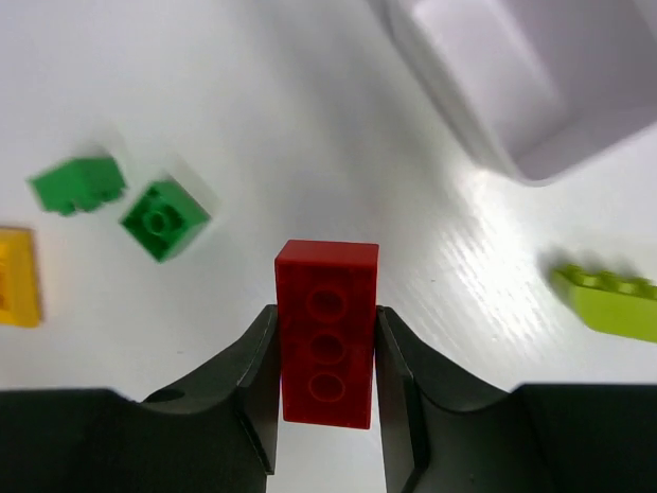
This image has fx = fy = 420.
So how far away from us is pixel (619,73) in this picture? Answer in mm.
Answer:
Roughly 187 millimeters.
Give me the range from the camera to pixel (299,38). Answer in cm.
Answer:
The camera is 21.1 centimeters from pixel (299,38).
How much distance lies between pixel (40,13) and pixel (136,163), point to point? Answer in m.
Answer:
Roughly 0.094 meters in a straight line.
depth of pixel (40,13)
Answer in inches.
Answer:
It's roughly 9.2 inches from the lens.
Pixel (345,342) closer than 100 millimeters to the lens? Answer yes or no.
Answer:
no
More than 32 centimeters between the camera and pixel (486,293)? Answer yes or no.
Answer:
no
